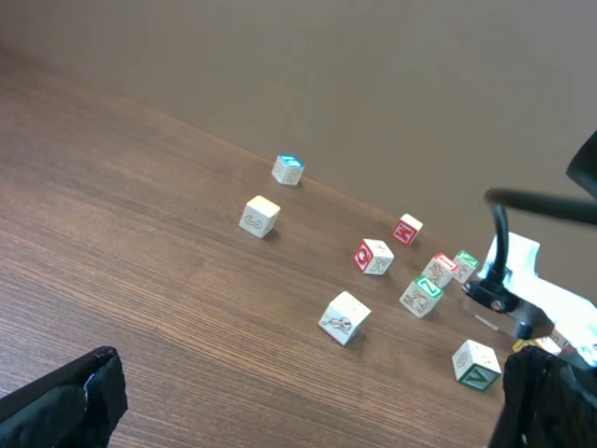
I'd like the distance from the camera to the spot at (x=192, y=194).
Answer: 458 mm
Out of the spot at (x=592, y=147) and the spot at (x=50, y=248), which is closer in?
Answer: the spot at (x=592, y=147)
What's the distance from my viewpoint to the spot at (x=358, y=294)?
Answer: 424 mm
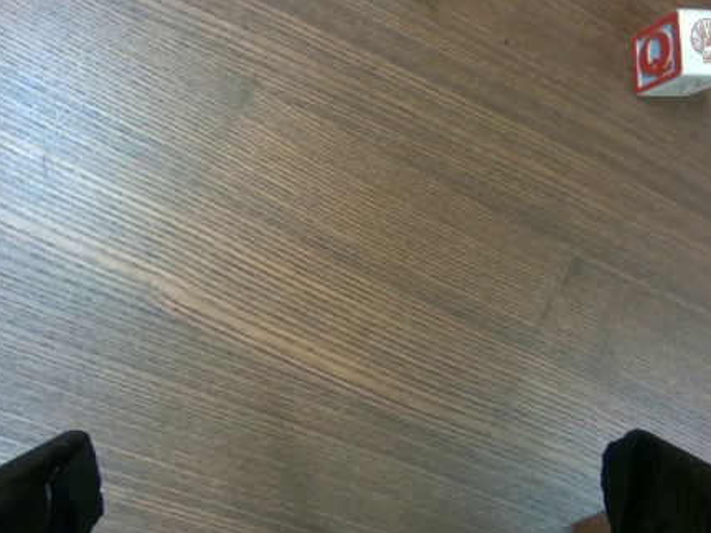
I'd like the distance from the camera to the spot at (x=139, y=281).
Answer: 213 mm
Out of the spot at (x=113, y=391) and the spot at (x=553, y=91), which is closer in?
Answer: the spot at (x=113, y=391)
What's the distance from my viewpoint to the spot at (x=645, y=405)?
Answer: 259 mm
